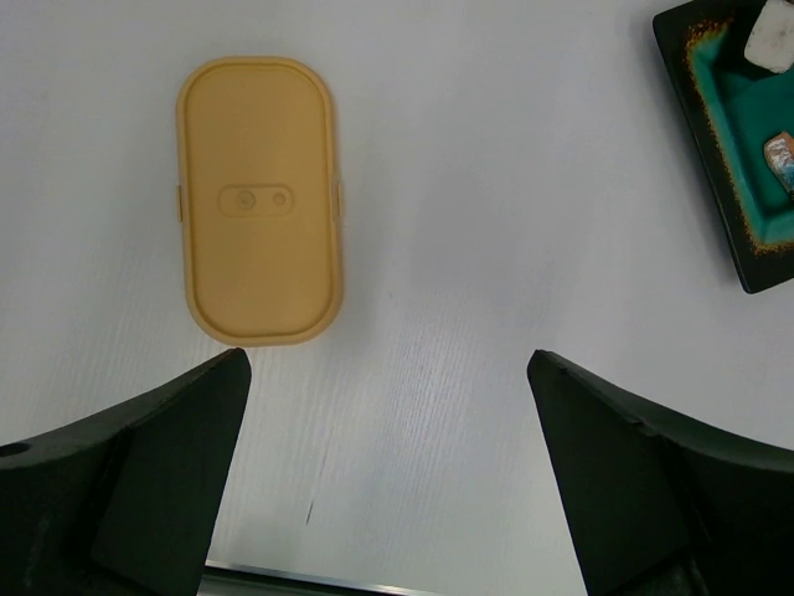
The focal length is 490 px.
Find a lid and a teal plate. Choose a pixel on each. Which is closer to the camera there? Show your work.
Lid: pixel (261, 210), depth ≈ 31.1 cm
Teal plate: pixel (737, 106), depth ≈ 34.5 cm
Depths: 31.1 < 34.5
Closer to the camera: lid
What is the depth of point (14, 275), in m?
0.300
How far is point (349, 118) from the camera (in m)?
0.324
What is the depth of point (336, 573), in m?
0.324
